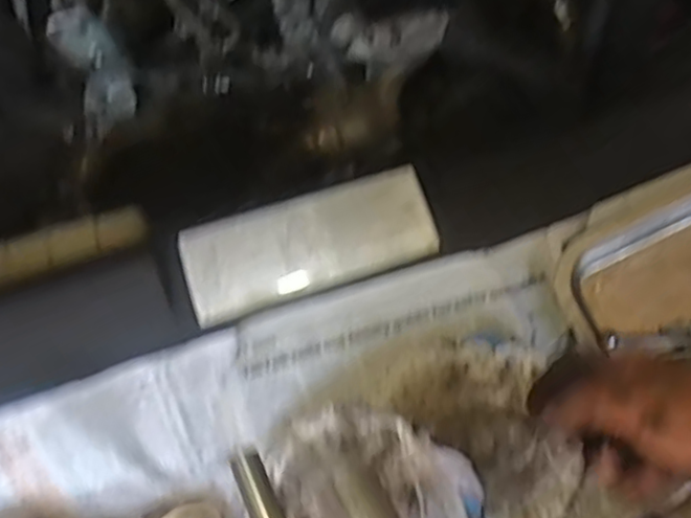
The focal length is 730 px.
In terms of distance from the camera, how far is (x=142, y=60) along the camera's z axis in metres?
0.864

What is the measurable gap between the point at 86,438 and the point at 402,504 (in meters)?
0.261

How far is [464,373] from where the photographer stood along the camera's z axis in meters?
0.583

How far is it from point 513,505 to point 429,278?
0.196 m

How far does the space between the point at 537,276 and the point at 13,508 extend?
0.468 meters

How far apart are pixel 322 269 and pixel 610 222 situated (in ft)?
0.839

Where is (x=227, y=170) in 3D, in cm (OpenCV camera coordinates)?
(-13.5, -10.3, 87.7)

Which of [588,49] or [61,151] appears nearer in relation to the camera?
[588,49]

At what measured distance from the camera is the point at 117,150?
0.855 meters

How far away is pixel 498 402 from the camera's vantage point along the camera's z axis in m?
0.567

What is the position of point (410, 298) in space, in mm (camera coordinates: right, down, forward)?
(56, 34, 616)

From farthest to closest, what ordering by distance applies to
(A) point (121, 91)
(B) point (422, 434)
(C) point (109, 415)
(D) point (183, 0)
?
(D) point (183, 0) → (A) point (121, 91) → (C) point (109, 415) → (B) point (422, 434)

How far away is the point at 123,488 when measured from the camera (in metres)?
0.617

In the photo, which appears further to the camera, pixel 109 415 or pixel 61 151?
pixel 61 151

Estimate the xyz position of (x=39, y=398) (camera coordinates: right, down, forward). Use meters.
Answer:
(-0.237, 0.110, 0.600)

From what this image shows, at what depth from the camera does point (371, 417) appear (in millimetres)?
547

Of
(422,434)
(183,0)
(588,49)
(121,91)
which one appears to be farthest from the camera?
(183,0)

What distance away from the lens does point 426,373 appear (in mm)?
596

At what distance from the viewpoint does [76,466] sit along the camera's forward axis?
24.07 inches

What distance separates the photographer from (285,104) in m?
0.850

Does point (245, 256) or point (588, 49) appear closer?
point (245, 256)

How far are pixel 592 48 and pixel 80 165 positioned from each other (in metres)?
0.568

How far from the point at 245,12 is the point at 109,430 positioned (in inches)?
22.16
